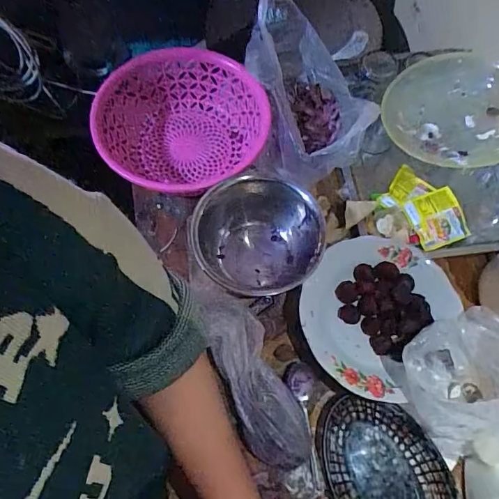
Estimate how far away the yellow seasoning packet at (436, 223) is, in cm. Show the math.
Edge pixels: (426, 193), (447, 245)
Actual span ≈ 8.8 cm
Span in the image = √((447 - 426)² + (245 - 193)²) = 56 px
Focal length ≈ 450 px
Depth = focal length × actual span / span in the image = 450 × 8.8 / 56 = 70.7 cm
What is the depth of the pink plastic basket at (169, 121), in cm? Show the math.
Edge pixels: (89, 121), (271, 121)
Actual span ≈ 29.5 cm
Span in the image = 271 - 89 = 182 px
Depth = focal length × actual span / span in the image = 450 × 29.5 / 182 = 72.9 cm
